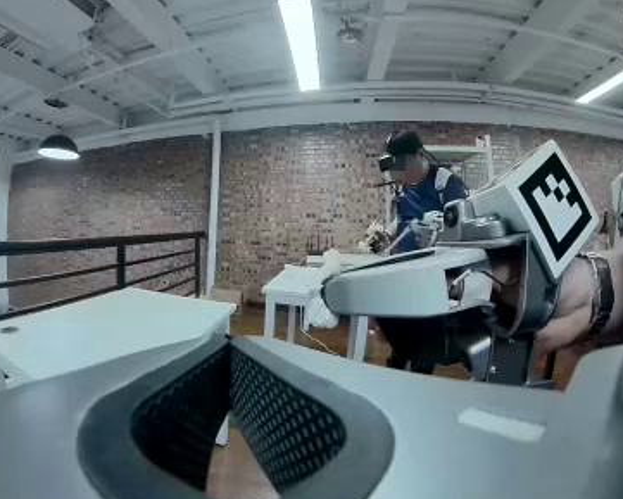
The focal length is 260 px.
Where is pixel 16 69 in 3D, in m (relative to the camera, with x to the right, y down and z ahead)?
(-3.040, -1.904, 1.200)

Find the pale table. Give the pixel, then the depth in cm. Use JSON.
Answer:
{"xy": [111, 328], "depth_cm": 68.9}

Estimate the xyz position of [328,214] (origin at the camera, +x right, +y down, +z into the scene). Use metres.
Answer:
(0.222, -0.427, 3.320)

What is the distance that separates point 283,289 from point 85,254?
13.740ft

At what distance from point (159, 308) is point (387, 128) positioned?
3315 mm

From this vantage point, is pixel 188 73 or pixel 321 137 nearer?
pixel 188 73

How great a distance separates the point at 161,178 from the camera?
3305mm

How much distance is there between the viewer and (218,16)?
1742 mm

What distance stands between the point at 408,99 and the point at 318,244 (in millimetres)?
2245

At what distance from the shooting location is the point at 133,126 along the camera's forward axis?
3218 millimetres

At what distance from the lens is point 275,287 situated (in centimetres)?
153.0

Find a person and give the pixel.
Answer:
(420, 190)

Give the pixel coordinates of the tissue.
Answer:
(320, 315)

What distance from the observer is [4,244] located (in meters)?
0.752

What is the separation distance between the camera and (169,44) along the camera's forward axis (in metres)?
1.634

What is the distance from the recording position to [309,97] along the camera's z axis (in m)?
2.884

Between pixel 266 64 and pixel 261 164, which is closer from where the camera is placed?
pixel 266 64

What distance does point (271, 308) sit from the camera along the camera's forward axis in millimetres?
1501

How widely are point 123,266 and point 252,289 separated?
1.856m

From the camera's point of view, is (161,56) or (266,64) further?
(266,64)
